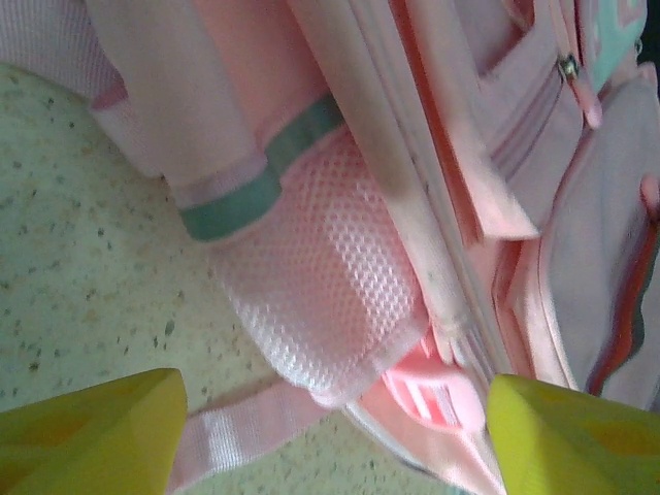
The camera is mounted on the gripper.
Q1. What depth would a depth sensor at the camera report for the surface at (481,227)?
A1. about 13.6 cm

Q2. The surface at (576,422) vs the surface at (108,373): is the first one nearer the camera?
A2. yes

Q3. Is the surface at (297,293) or the surface at (579,183) the nearer one?
A3. the surface at (297,293)

